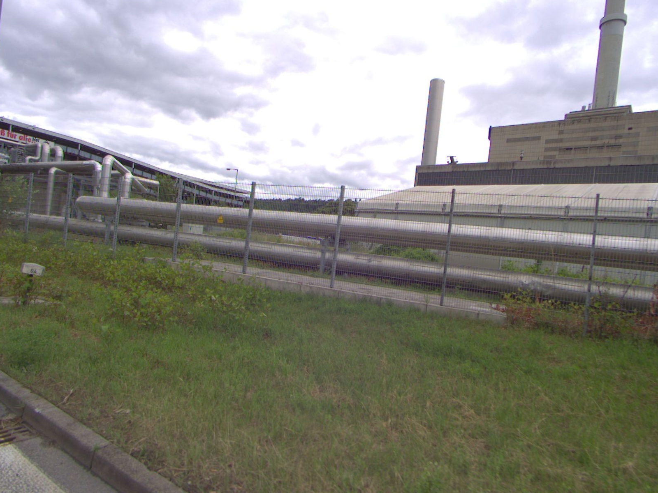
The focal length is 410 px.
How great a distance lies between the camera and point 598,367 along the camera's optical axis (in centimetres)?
552

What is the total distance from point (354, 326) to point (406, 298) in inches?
85.1

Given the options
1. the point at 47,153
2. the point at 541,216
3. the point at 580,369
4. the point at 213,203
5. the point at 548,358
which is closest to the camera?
the point at 580,369

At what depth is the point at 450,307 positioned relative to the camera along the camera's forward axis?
798cm

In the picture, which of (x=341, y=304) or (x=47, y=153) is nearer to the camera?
(x=341, y=304)

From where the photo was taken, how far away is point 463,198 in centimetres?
3150

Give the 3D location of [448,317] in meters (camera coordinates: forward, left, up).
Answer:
(7.87, -2.36, -1.34)

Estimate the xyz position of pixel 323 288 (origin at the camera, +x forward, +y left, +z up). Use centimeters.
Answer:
(927, 12, -92)

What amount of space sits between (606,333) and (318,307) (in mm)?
5109

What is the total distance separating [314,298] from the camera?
8.79 meters

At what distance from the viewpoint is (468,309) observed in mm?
7879

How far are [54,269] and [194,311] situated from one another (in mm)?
5800

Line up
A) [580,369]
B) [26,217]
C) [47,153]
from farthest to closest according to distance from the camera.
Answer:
[47,153], [26,217], [580,369]

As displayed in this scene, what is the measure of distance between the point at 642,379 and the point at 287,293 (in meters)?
6.37

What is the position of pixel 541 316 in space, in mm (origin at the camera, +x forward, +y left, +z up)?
(7647, -4088, -1294)

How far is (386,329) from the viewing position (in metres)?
6.94

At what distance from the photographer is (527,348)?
19.2ft

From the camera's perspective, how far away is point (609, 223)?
22790 mm

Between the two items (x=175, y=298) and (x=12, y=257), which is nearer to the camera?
(x=175, y=298)

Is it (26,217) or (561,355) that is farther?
(26,217)

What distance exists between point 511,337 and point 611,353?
144 centimetres

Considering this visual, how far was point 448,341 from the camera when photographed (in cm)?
609

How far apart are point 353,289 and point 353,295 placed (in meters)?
0.89
